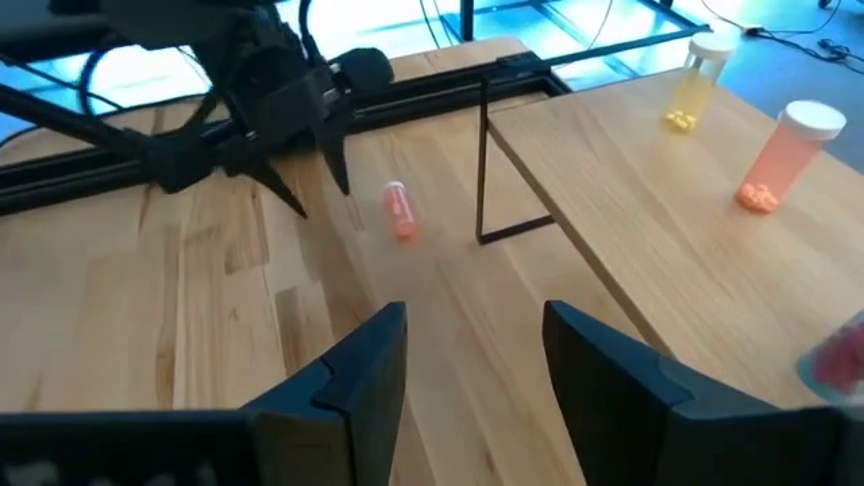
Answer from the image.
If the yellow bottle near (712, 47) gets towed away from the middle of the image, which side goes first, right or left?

Right.

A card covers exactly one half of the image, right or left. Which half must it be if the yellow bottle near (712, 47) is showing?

Left.

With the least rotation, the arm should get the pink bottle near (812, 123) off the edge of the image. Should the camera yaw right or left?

Left.

